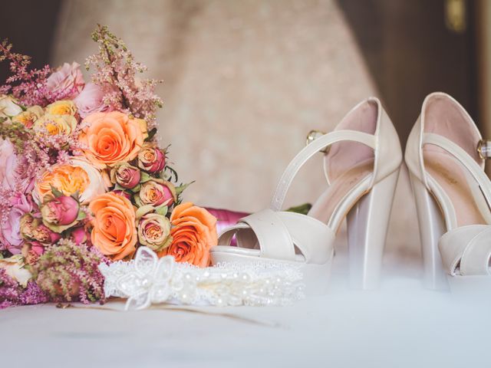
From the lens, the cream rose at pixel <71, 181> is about 68.6 centimeters away.
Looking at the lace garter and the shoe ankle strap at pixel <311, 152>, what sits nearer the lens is the lace garter.
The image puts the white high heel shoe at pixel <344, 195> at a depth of 84.3 centimeters.
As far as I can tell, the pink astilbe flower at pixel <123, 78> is 73.4 centimeters from the camera.
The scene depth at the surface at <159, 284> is 62.1 centimeters.
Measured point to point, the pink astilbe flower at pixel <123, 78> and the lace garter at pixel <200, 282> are 22.2 centimeters apart.
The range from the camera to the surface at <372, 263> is 82.3 centimeters.
